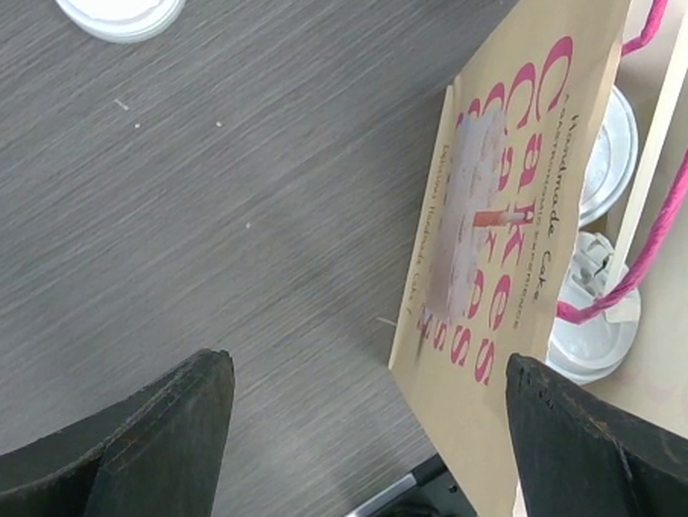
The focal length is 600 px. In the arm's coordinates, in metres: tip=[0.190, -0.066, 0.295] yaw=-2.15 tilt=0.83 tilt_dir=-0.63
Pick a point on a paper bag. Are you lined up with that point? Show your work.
Paper bag: at (526, 104)
Where the gripper would land, going straight down: (349, 293)
Gap right in the image ≈ 0.068 m
Gap up in the image ≈ 0.088 m
Image right, in the arm's axes = (cos(yaw), sin(yaw)) = (cos(-2.15), sin(-2.15)) = (-0.547, -0.837)
Image up, in the arm's axes = (-sin(yaw), cos(yaw)) = (0.837, -0.547)
Move = gap right * image right + gap up * image up = 0.068 * (-0.547, -0.837) + 0.088 * (0.837, -0.547) = (0.036, -0.105) m
Goal = tip + move = (0.190, -0.066) + (0.036, -0.105) = (0.226, -0.171) m
Length of the move = sqrt(0.036^2 + (-0.105)^2) = 0.111 m
Lined up (within 0.02 m)? 0.111 >= 0.02, so no
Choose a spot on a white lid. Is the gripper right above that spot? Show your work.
White lid: at (611, 168)
Where the gripper would land, going straight down: (349, 293)
Gap right in the image ≈ 0.135 m
Gap up in the image ≈ 0.073 m
Image right, in the arm's axes = (cos(yaw), sin(yaw)) = (cos(-2.15), sin(-2.15)) = (-0.547, -0.837)
Image up, in the arm's axes = (-sin(yaw), cos(yaw)) = (0.837, -0.547)
Move = gap right * image right + gap up * image up = 0.135 * (-0.547, -0.837) + 0.073 * (0.837, -0.547) = (-0.013, -0.153) m
Goal = tip + move = (0.190, -0.066) + (-0.013, -0.153) = (0.177, -0.219) m
Length of the move = sqrt((-0.013)^2 + (-0.153)^2) = 0.154 m
Lined up (within 0.02 m)? 0.154 >= 0.02, so no
